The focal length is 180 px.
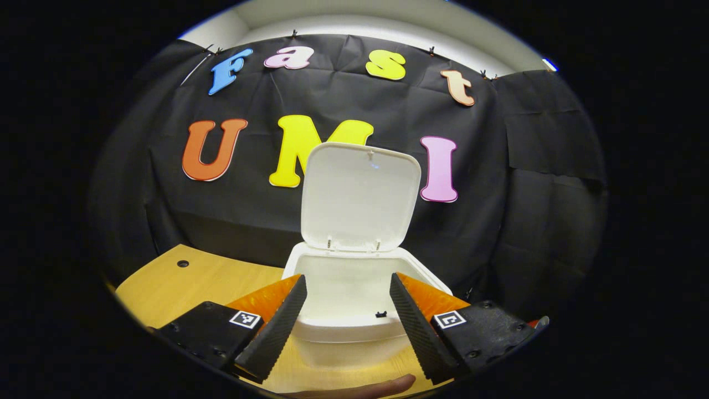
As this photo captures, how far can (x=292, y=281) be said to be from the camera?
0.422 feet

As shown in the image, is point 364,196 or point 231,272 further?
point 231,272

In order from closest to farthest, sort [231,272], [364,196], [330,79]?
[364,196], [231,272], [330,79]

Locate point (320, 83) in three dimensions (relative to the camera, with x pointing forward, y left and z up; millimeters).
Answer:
(531, 125, 537)

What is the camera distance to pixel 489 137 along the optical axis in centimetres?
59.1

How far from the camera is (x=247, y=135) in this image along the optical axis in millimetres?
504

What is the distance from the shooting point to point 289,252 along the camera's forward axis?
0.58 metres

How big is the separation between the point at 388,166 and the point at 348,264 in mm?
190

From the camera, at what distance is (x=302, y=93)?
0.52 m

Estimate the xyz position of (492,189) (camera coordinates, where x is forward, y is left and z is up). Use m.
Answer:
(0.594, -0.611, 0.077)

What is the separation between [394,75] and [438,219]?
0.73 meters

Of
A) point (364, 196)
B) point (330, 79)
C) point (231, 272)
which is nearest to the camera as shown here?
point (364, 196)

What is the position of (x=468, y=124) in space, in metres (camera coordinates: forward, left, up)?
(0.592, -0.521, 0.406)

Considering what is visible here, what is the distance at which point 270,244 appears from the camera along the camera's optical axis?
56.0cm

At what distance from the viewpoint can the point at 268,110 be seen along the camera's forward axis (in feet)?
1.67

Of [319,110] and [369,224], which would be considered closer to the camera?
[369,224]

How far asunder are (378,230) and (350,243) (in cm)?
5.3

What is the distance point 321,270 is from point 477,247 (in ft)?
2.25

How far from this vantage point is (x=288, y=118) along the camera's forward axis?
1.735 ft

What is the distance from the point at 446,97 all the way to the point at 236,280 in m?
1.13

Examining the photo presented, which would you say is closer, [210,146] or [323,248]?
[323,248]

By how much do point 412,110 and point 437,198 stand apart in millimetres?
406

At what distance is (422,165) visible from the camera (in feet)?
1.97
